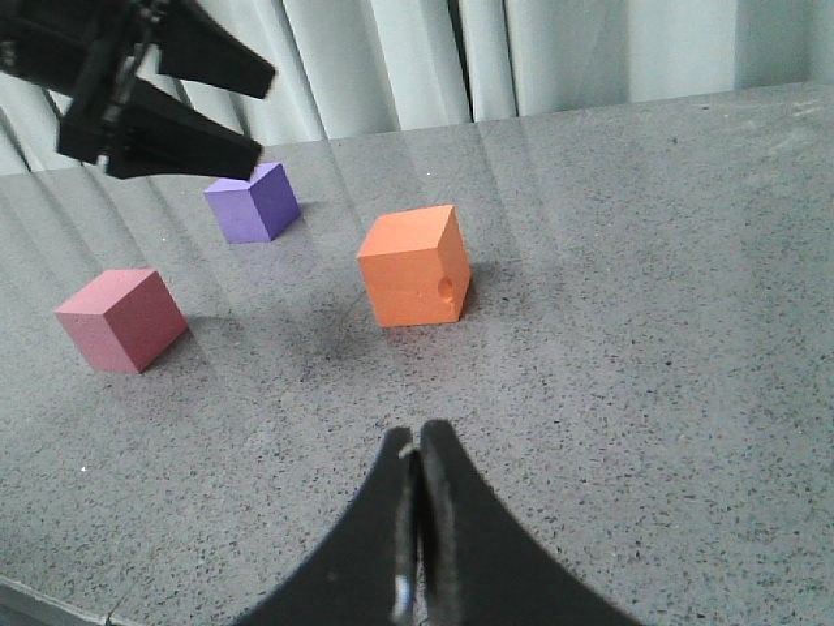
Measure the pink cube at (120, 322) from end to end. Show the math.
Actual span ~ 8.1 cm
Edges: (80, 351), (168, 289)
Span in the image = sqrt((168 - 80)**2 + (351 - 289)**2) = 108 px
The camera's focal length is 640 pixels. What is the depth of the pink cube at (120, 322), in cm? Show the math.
Distance from the camera = focal length * actual span / span in the image = 640 * 8.1 / 108 = 48.0 cm
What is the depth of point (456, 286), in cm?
44.6
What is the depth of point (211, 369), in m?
0.474
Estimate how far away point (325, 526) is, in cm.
32.9
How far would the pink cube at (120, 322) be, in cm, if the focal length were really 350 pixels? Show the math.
Distance from the camera = focal length * actual span / span in the image = 350 * 8.1 / 108 = 26.2 cm
